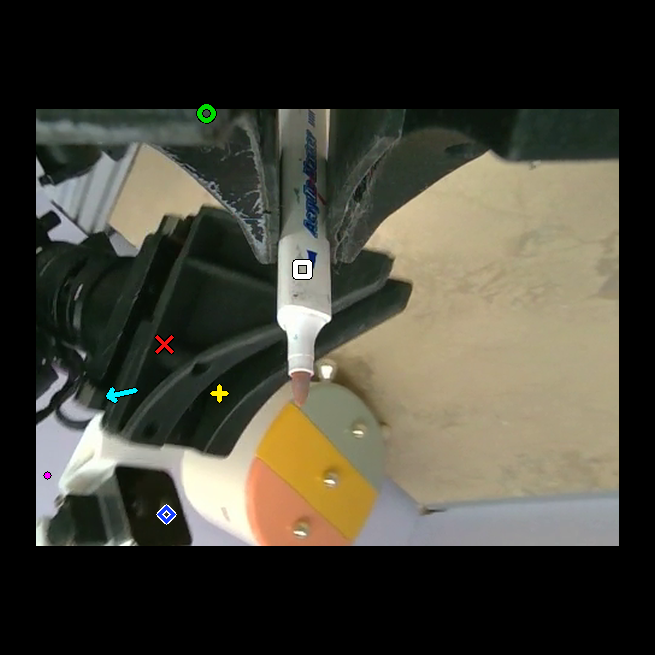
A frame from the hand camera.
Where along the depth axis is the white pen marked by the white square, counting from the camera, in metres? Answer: Approx. 0.116 m
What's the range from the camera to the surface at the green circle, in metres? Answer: Approx. 0.032 m
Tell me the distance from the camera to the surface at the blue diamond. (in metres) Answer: Approx. 0.227 m
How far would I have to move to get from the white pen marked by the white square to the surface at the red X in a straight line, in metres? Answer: Approx. 0.105 m
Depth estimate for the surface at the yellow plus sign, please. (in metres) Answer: Approx. 0.233 m
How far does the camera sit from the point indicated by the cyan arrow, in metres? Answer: Approx. 0.200 m
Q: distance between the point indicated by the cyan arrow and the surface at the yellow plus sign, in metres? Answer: Approx. 0.050 m
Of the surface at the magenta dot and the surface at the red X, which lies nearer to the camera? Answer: The surface at the red X
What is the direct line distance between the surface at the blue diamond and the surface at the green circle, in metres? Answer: Approx. 0.228 m
